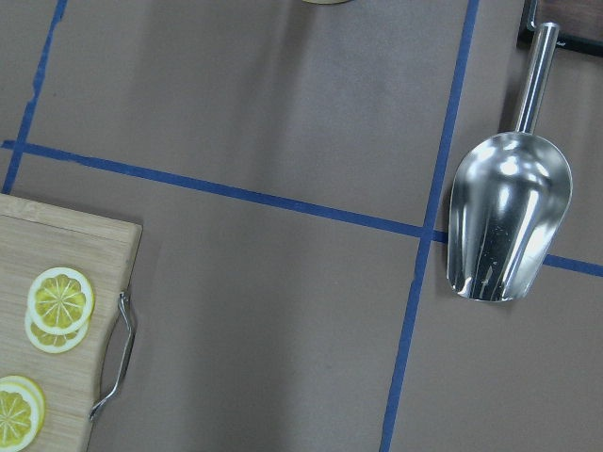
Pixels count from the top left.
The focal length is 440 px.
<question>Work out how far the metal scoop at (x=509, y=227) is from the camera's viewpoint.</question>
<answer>367mm</answer>
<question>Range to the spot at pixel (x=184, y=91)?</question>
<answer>422mm</answer>
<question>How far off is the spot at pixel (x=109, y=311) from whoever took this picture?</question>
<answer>389mm</answer>
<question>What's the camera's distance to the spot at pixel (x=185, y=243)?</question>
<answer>408mm</answer>
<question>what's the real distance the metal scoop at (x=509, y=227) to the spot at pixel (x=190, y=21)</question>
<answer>355mm</answer>
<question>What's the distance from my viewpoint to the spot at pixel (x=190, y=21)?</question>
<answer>429mm</answer>
